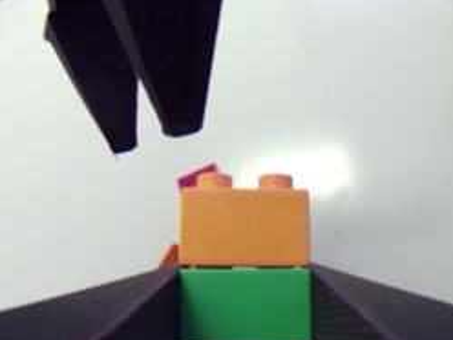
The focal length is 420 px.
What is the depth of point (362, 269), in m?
0.236
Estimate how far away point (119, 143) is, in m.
0.180
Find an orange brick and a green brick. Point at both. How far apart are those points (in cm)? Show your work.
Orange brick: at (245, 222), depth ≈ 10.3 cm
Green brick: at (245, 306), depth ≈ 9.8 cm
Gap in the image plane ≈ 2.0 cm
Depth gap = 10.3 − 9.8 = 0.5 cm
Straight-line distance = √(gap in the image plane² + depth gap²) = √(2.0² + 0.5²) = 2.1 cm
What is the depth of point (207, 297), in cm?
9.8
